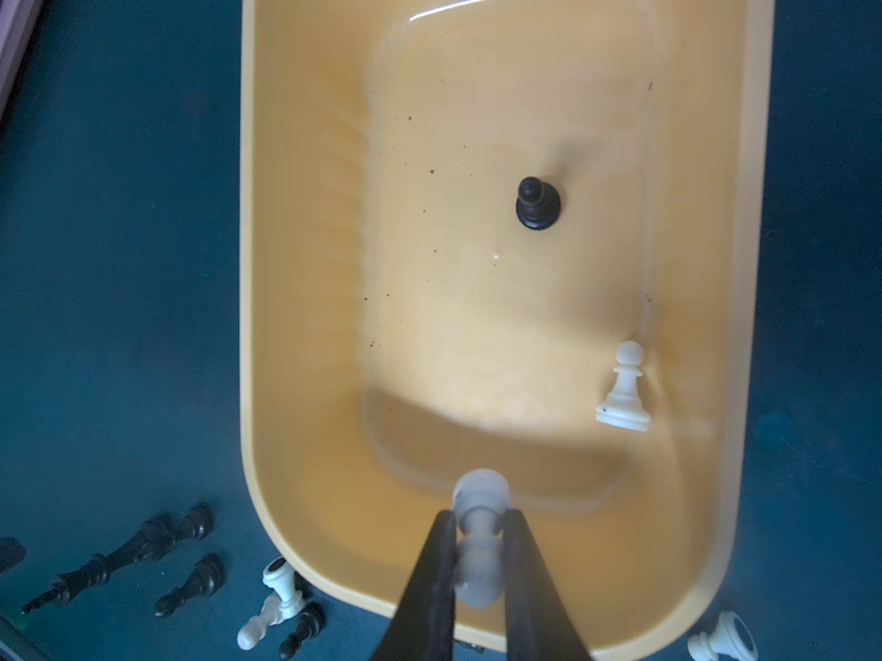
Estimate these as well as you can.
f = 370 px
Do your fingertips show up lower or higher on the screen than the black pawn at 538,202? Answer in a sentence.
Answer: In the photo, the fingertips appear lower than the black pawn at 538,202.
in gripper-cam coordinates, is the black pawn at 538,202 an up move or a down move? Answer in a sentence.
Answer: In the camera picture, the vertical way to aim at the black pawn at 538,202 is up.
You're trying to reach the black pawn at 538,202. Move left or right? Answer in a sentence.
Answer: The black pawn at 538,202 is positioned to the gripper's right.
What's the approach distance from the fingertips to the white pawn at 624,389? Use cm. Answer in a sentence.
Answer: For the fingertips to be even with the white pawn at 624,389, the arm must advance 6.3 centimetres.
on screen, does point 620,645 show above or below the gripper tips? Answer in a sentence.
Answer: Point 620,645 appears below the gripper tips in the photo.
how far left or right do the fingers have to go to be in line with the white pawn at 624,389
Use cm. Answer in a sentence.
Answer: Laterally, the white pawn at 624,389 lies away from the gripper tips by 6.4 centimetres to the right.
